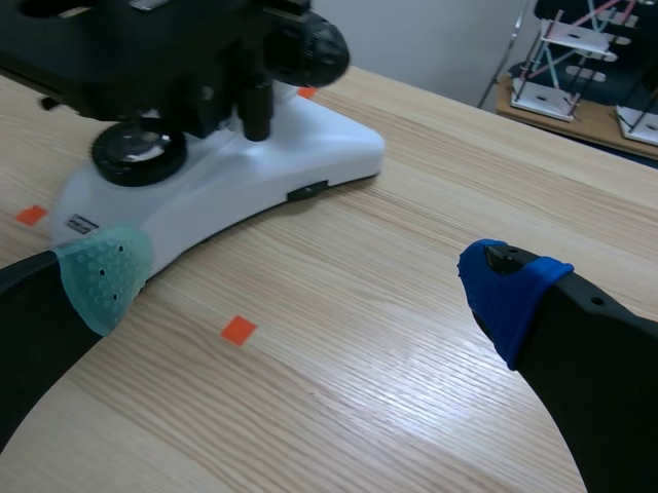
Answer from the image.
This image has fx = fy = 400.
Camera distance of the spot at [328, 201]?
The camera is 38.4 centimetres from the spot at [328, 201].

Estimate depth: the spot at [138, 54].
Estimated at 17.2 centimetres.

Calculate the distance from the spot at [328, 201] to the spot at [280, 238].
Best guess: 6.4 centimetres.

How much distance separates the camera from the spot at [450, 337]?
Close to 30.9 centimetres.

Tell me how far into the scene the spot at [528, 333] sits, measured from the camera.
Its depth is about 9.2 centimetres.

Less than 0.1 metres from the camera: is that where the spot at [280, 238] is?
No

